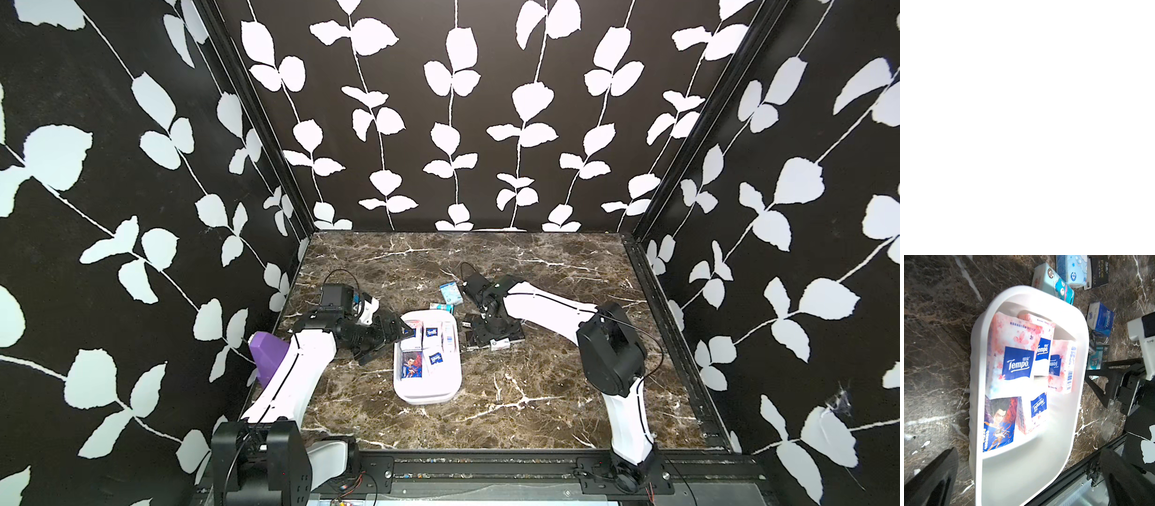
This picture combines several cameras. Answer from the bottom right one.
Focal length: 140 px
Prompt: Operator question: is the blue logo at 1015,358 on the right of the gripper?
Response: No.

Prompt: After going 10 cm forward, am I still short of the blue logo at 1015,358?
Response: No.

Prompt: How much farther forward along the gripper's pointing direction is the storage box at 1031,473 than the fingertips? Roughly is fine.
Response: 3 in.

